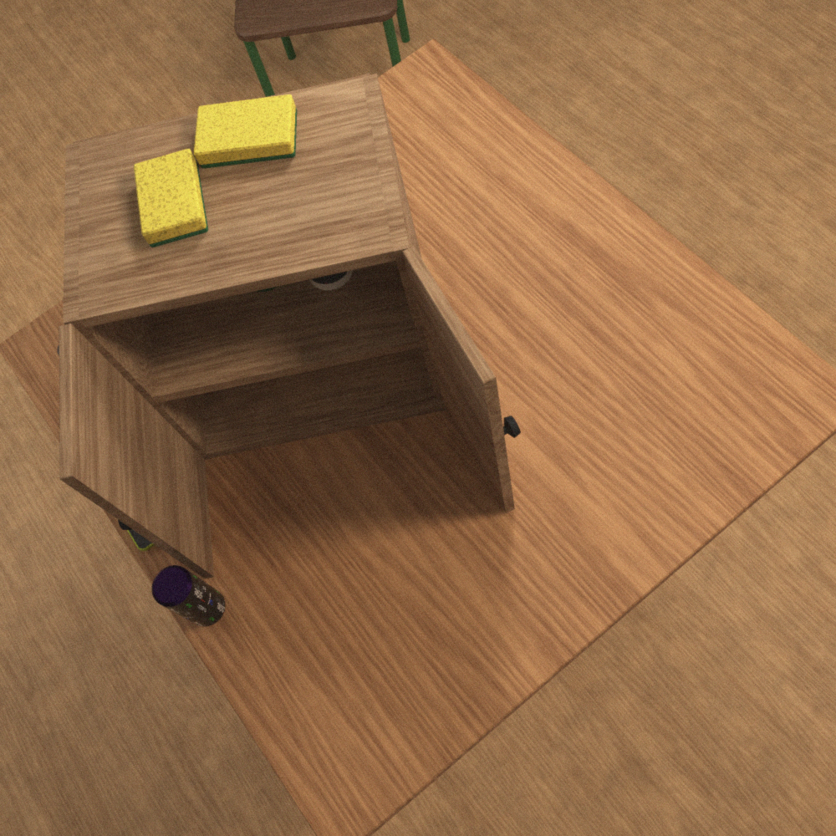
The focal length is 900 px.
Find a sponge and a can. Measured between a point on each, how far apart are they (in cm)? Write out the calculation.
Sponge: at (246, 131), depth ≈ 101.8 cm
Can: at (188, 595), depth ≈ 112.8 cm
Difference in the image plane ≈ 55.5 cm
Depth difference = 112.8 - 101.8 = 11.0 cm
Total distance = sqrt(difference in the image plane^2 + depth difference^2) = sqrt(55.5^2 + 11.0^2) = 56.6 cm
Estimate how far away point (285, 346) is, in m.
1.157
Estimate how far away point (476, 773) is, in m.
1.987
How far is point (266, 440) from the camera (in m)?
1.326
